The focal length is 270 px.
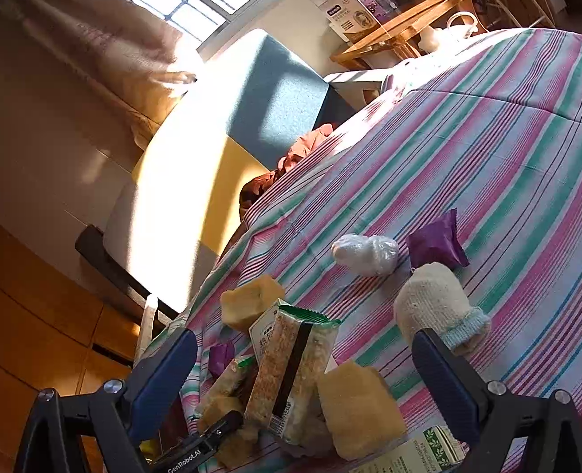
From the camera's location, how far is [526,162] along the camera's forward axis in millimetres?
184

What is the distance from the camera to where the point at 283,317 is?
208 millimetres

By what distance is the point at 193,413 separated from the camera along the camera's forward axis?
335 mm

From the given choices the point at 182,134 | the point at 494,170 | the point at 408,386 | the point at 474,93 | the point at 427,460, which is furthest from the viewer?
the point at 182,134

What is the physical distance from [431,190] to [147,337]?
3.478 feet

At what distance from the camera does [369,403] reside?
0.139m

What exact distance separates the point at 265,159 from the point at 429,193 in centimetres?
74.0

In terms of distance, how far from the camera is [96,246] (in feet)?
3.656

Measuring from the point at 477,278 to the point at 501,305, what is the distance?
0.106ft

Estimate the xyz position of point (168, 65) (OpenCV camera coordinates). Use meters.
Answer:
(-0.463, -0.647, 0.802)

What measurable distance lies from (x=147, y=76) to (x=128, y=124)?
29.8 cm

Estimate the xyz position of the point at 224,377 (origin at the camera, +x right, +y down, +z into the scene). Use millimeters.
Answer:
(-73, 151, 260)

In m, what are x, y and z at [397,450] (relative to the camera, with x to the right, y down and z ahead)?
(0.064, 0.131, 0.120)

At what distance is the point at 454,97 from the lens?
0.313m

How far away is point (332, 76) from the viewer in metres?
0.859

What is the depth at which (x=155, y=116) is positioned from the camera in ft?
3.111

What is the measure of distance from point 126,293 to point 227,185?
31.44 inches

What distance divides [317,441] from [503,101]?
0.427m

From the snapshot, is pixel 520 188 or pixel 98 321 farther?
pixel 98 321

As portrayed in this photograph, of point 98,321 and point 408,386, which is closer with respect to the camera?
point 408,386

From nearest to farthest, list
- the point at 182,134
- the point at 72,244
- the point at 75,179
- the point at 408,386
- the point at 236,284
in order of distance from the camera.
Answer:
the point at 408,386 → the point at 236,284 → the point at 182,134 → the point at 75,179 → the point at 72,244

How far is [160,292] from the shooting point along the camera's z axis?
44.16 inches
